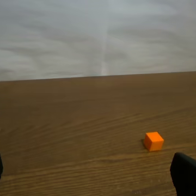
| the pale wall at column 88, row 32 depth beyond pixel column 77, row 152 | 0.261 m. |
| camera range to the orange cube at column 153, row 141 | 0.349 m. |
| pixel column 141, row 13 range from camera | 0.623 m. |
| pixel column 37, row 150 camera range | 0.329 m. |
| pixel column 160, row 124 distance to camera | 0.448 m. |
